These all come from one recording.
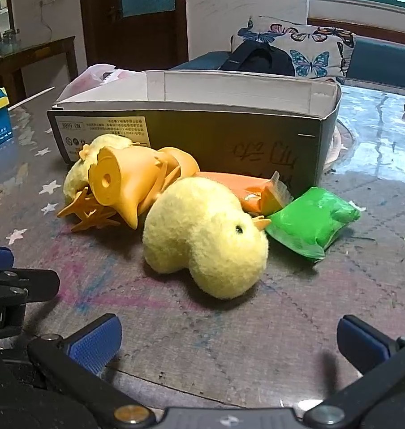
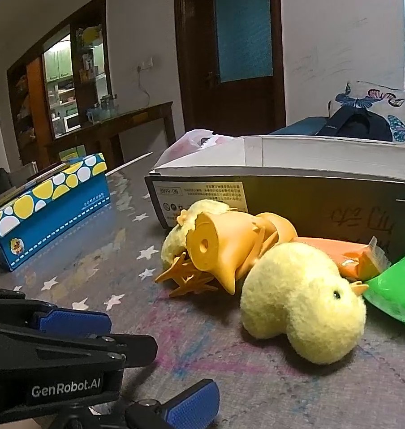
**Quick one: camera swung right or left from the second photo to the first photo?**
right

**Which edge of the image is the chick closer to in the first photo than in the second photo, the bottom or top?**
top

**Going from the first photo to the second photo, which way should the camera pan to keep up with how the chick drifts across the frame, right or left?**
right

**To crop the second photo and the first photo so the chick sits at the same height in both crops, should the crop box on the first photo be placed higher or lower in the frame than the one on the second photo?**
higher

